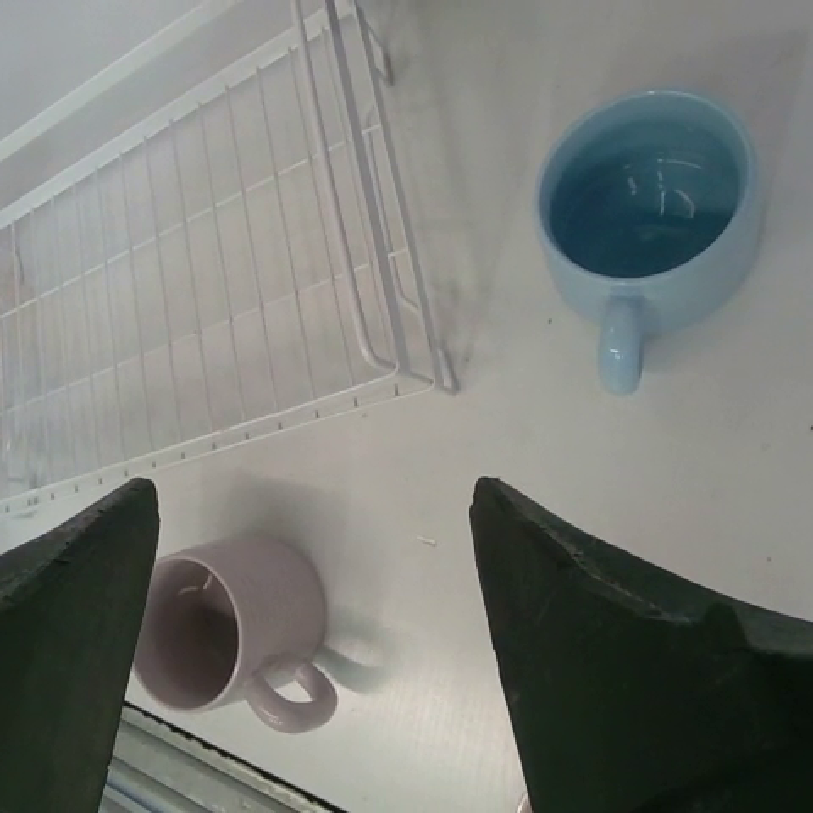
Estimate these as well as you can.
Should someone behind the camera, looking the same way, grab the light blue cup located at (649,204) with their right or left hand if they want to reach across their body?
Left
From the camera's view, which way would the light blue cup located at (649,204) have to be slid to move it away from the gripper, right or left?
Right
